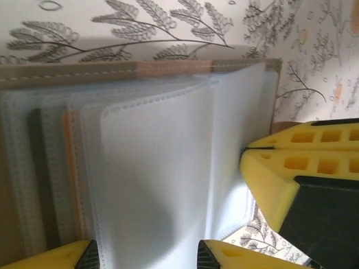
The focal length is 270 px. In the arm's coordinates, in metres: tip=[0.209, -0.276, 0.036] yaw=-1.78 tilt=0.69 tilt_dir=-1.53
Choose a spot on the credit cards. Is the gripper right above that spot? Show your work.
Credit cards: pixel (70, 159)
Where the gripper would land: (132, 240)
Gap right in the image ≈ -0.020 m
Gap up in the image ≈ 0.036 m
Image right, in the arm's axes = (cos(yaw), sin(yaw)) = (cos(-1.78), sin(-1.78)) = (-0.208, -0.978)
Image up, in the arm's axes = (-sin(yaw), cos(yaw)) = (0.978, -0.208)
Move = gap right × image right + gap up × image up = -0.020 × (-0.208, -0.978) + 0.036 × (0.978, -0.208) = (0.039, 0.012) m
New position = tip + move = (0.209, -0.276) + (0.039, 0.012) = (0.248, -0.264) m
Distance to move = √(0.039² + 0.012²) = 0.041 m
Lined up (within 0.02 m)? 0.041 ≥ 0.02, so no
